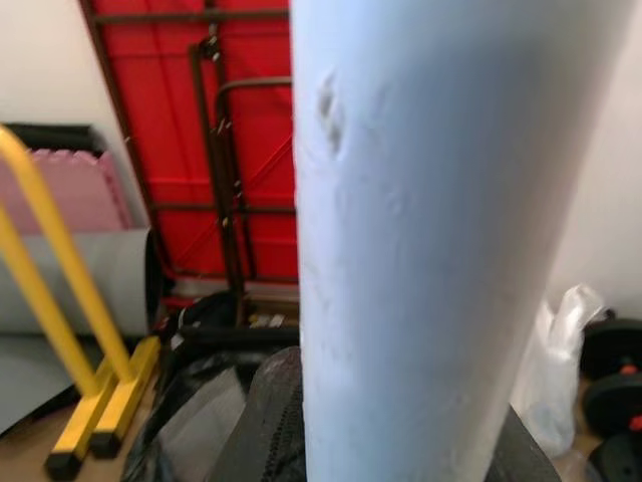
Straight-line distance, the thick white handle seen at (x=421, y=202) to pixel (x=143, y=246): 1030 mm.
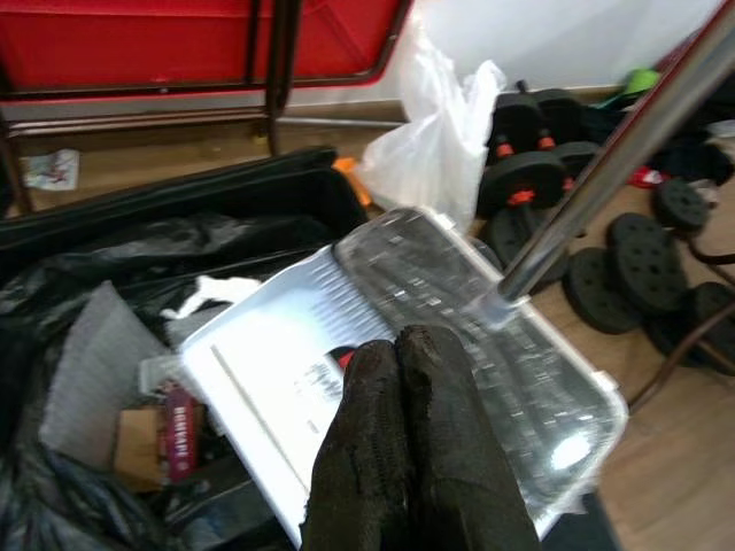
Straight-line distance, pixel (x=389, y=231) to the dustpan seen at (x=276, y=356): 137 mm.
